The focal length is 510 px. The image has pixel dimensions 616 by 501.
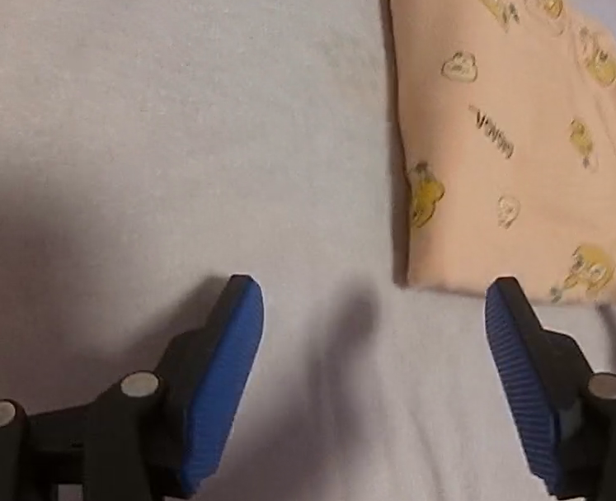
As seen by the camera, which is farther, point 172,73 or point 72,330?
point 172,73

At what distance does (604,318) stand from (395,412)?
0.537 ft

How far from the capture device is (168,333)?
11.9 centimetres

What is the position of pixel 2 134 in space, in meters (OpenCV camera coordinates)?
(-0.074, -0.024, 0.104)

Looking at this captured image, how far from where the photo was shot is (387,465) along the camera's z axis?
140 millimetres

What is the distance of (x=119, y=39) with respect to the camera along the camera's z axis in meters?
0.125

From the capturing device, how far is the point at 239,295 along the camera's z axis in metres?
0.114

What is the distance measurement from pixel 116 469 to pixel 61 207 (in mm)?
67

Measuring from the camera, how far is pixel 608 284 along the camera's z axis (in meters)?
0.234

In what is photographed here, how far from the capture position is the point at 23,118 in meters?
0.107

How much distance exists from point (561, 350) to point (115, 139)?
4.46 inches

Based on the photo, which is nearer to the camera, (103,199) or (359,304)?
(103,199)

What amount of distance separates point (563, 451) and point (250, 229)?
0.097m

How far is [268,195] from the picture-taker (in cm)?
14.5

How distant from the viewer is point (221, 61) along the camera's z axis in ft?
0.474

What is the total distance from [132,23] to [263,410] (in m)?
0.111

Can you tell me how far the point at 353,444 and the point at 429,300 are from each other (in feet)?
0.183

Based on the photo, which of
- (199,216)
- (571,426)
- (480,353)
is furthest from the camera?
(480,353)

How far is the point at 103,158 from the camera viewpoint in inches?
4.69

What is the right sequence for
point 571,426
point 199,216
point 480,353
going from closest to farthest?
point 571,426, point 199,216, point 480,353

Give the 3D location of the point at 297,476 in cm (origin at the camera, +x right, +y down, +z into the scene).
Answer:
(-0.5, 6.1, 12.6)

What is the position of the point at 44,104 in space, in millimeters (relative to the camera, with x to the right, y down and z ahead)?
(-67, -33, 111)

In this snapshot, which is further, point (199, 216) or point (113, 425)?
point (199, 216)
